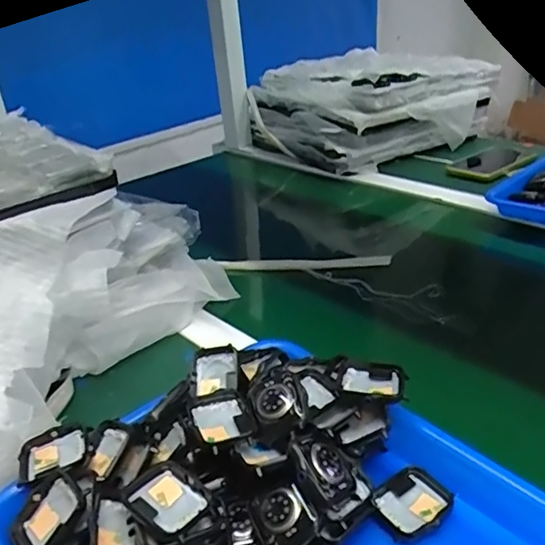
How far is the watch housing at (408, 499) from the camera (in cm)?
32.9
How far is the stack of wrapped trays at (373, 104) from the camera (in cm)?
99.8
